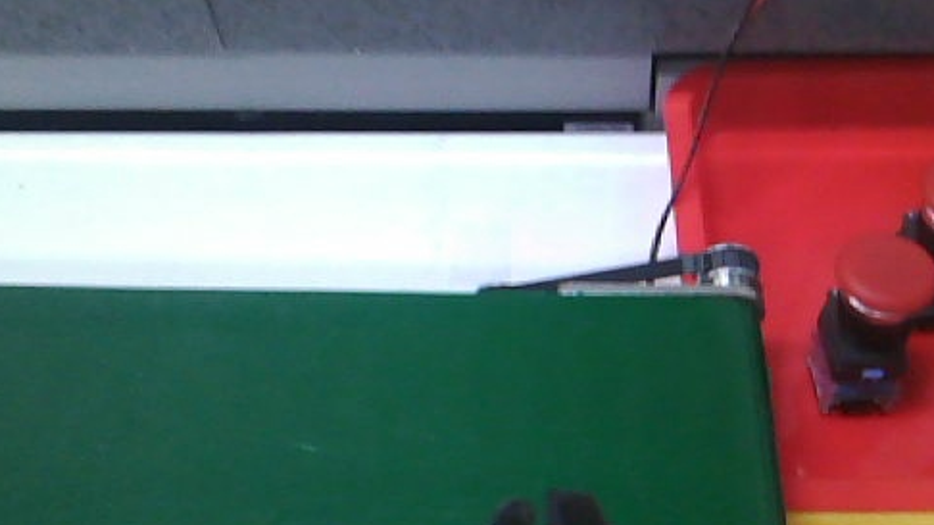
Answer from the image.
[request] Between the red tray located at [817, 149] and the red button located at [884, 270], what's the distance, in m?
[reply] 0.169m
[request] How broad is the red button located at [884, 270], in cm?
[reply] 3.8cm
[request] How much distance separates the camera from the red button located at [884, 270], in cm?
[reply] 35.9cm
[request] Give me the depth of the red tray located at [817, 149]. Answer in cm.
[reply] 51.1cm
